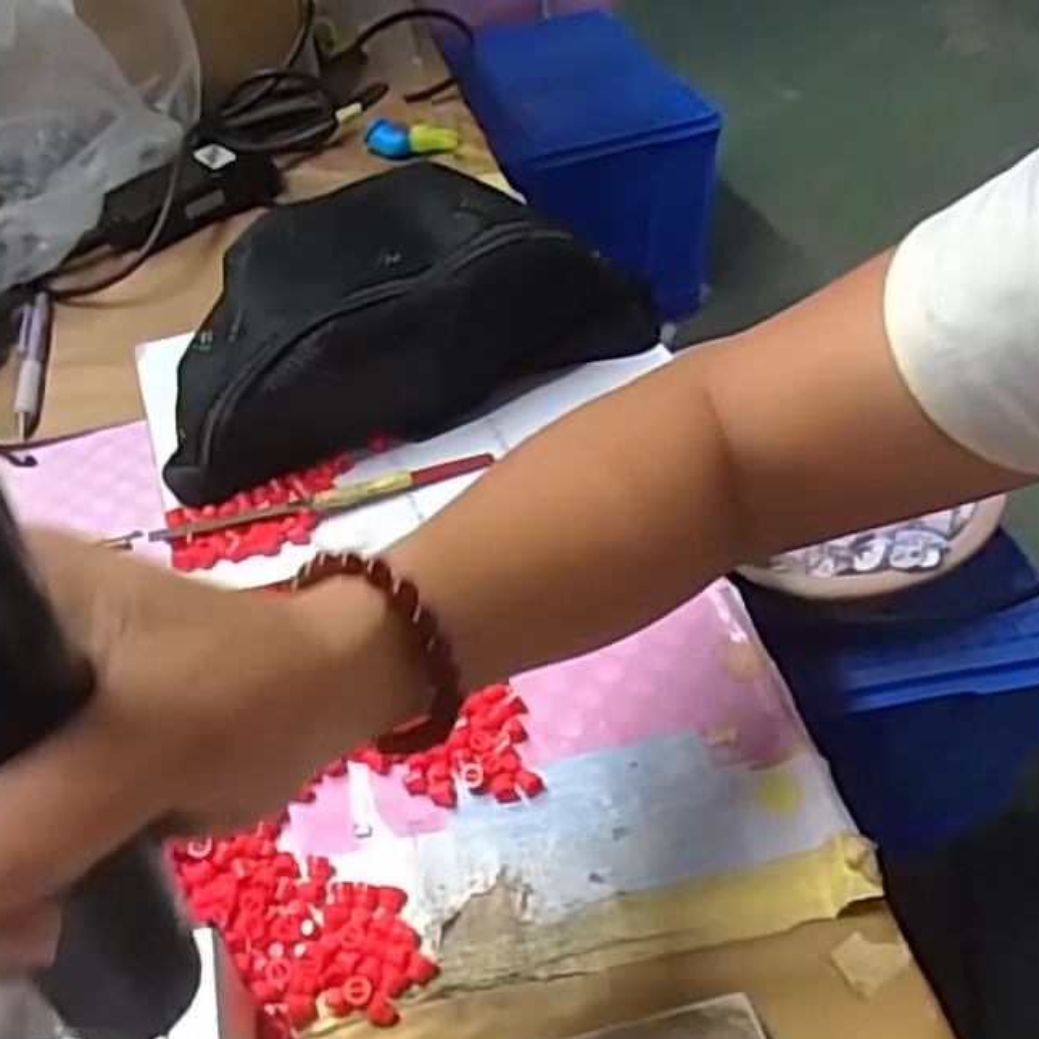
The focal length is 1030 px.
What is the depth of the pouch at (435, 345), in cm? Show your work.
Opposite edges: (161, 473), (653, 311)
Physical span ≈ 27.8 cm
Span in pixels = √((653 − 161)² + (473 − 311)²) = 518 px
Distance = focal length × physical span / span in pixels = 1030 × 27.8 / 518 = 55.3 cm
